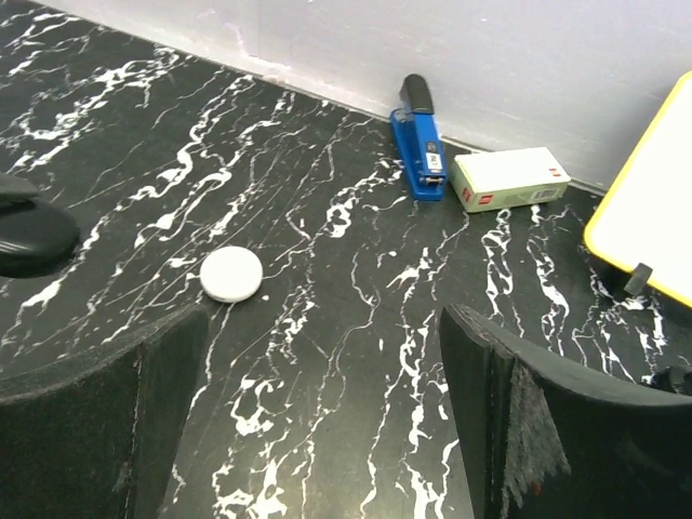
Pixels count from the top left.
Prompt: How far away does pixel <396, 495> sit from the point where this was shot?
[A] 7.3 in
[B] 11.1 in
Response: B

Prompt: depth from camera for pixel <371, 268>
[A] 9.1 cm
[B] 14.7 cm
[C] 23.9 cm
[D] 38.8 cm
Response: D

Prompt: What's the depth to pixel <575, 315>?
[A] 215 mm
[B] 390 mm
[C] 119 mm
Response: B

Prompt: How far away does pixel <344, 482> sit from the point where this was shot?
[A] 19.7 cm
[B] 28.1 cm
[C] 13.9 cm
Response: B

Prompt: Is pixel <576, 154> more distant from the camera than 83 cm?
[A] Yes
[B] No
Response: B

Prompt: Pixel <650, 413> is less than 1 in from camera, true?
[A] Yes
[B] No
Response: B

